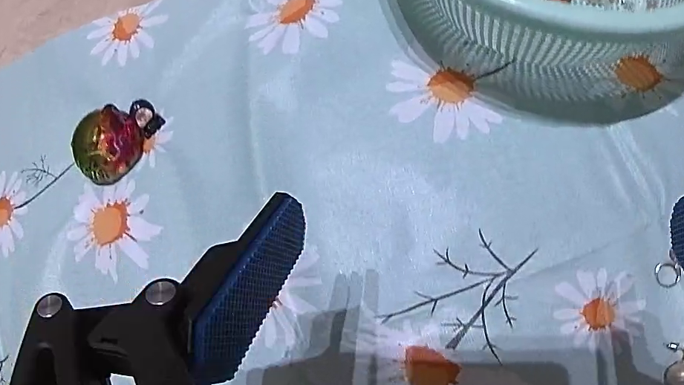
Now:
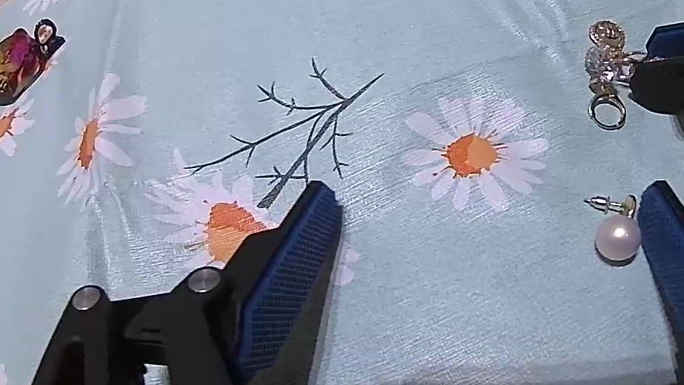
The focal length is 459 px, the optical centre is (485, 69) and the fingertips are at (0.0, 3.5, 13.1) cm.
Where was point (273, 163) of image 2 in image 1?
[455, 315]
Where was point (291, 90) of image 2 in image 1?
[463, 256]
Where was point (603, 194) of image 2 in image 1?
[675, 339]
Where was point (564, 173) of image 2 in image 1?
[654, 326]
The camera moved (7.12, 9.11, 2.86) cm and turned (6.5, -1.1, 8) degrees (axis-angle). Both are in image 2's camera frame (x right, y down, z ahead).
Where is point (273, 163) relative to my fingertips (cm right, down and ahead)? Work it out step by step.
In image 1: (455, 315)
Lens distortion: too large to triangulate
Estimated depth ≈ 12.4 cm
Right of the camera ≈ -6.3 cm
Down from the camera ≈ 2.8 cm
From the fingertips = (right, down, depth) − fingertips = (-6.3, 2.8, 12.4) − (0.0, 3.5, 13.1) = (-6.3, -0.7, -0.7) cm
Between the fingers? no
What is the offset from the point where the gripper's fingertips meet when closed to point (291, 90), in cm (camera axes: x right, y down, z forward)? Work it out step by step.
In image 1: (463, 256)
Lens distortion: small
Corrected for the turn = (463, 256) rotated by (-6.5, 1.1, -8) degrees = (502, 320)
Disparity in y = 320 − 90 = 230 px
Pixels from centre = 320 − 69 = 251 px
Depth = (focal length × move down − pixels from centre × move ahead) / disparity = (459 × 9.11 − 251 × 2.86) / 230 = (4181.49 − 717.86) / 230 = 3463.63 / 230 = 15.1 cm
Right of the camera ≈ -6.8 cm
Down from the camera ≈ 0.7 cm
From the fingertips = (right, down, depth) − fingertips = (-6.8, 0.7, 15.1) − (0.0, 3.5, 13.1) = (-6.8, -2.8, 2.0) cm
Between the fingers? no
